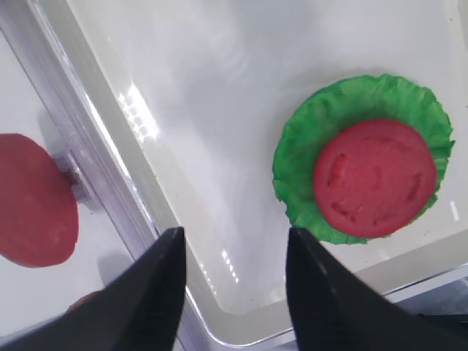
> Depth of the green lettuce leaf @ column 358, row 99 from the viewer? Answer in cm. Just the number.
22.8
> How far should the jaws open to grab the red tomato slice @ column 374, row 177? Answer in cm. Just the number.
7.7
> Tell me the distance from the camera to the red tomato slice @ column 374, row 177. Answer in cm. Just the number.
23.2
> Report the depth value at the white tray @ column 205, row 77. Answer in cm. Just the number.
23.7
